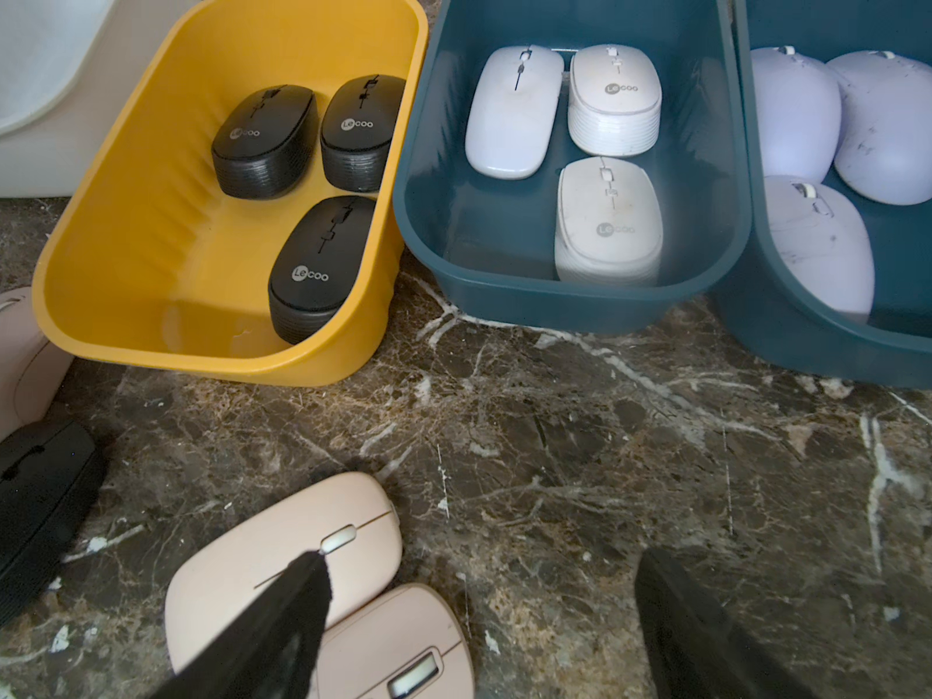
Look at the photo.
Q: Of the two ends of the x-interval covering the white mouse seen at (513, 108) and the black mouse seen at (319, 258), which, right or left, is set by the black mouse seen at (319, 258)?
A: Left.
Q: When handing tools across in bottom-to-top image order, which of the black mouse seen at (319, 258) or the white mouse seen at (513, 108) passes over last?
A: The white mouse.
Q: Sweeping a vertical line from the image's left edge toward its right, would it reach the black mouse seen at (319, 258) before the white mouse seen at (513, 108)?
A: Yes.
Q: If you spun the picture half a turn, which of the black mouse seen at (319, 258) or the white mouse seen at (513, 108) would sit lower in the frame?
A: The white mouse.
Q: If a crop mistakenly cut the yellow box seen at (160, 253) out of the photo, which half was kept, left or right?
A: Right.
